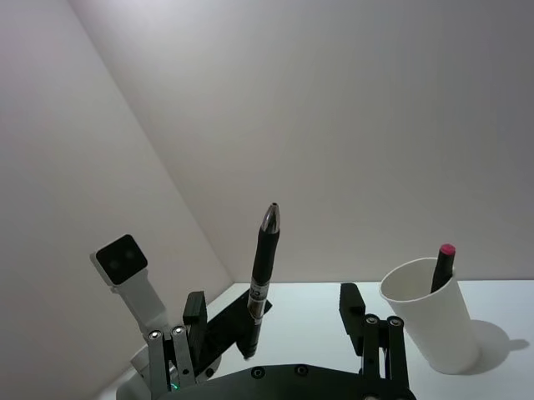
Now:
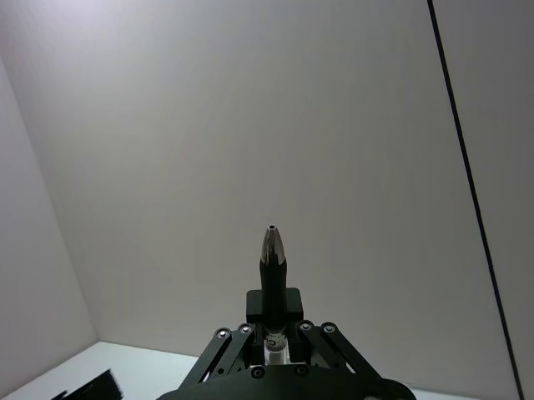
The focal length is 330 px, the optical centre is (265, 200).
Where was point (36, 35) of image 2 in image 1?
[123, 33]
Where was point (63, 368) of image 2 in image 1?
[215, 305]
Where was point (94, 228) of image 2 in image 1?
[209, 190]
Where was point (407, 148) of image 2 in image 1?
[516, 25]
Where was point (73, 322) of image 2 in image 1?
[211, 270]
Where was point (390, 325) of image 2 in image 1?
[517, 217]
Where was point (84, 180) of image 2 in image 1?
[192, 150]
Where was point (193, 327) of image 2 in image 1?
[315, 256]
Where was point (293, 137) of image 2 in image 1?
[381, 53]
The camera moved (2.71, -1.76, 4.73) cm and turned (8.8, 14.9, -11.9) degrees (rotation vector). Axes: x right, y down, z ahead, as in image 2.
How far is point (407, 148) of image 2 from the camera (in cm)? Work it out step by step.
In image 1: (516, 25)
Lens distortion: small
Without the rotation = (516, 25) rotated by (-8.8, -14.9, 11.9) degrees = (412, 141)
Disparity in y = 141 - 148 = -7 px, too small to triangulate
Estimated depth ≈ 36.8 cm
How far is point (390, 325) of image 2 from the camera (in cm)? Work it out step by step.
In image 1: (517, 217)
Lens distortion: small
Without the rotation = (517, 217) rotated by (-8.8, -14.9, 11.9) degrees = (394, 300)
Disparity in y = 300 - 325 = -25 px
Pixels from centre = 300 - 200 = 100 px
Depth = (focal length × move down - pixels from centre × move ahead) / disparity = (330 × (-1.76) - 100 × 4.73) / (-25) = (-580.8 - 473) / (-25) = -1053.8 / (-25) = 42.2 cm
